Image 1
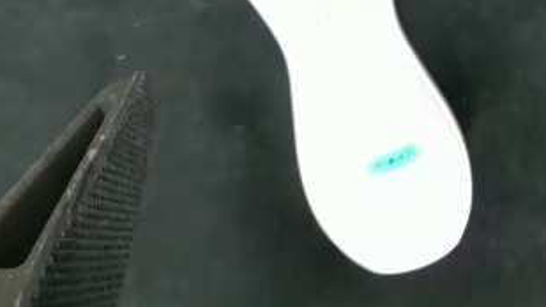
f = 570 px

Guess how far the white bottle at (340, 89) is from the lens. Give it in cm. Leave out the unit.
13.6
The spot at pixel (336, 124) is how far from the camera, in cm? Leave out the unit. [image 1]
14.1
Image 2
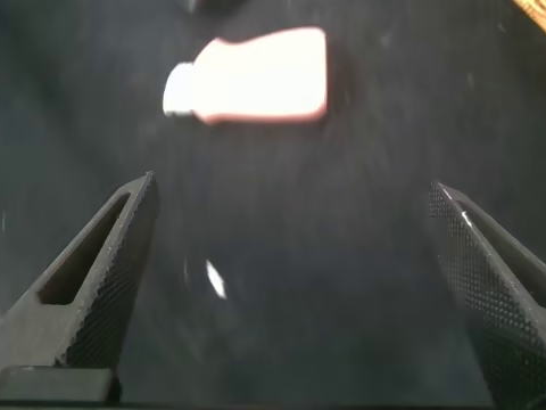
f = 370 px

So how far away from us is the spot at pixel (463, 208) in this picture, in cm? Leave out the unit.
11.5
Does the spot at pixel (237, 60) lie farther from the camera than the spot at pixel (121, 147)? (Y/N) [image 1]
Y.
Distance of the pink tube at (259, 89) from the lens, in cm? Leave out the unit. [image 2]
24.9
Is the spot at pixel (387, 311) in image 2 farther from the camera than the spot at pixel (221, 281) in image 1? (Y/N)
Y.
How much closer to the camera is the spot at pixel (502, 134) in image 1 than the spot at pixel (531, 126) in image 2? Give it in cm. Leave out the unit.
5.3
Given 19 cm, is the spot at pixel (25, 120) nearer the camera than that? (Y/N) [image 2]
N.
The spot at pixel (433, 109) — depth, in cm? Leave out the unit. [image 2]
24.8
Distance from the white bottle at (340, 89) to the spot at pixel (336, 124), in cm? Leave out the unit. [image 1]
0.9
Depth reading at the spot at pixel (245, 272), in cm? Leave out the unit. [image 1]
21.0
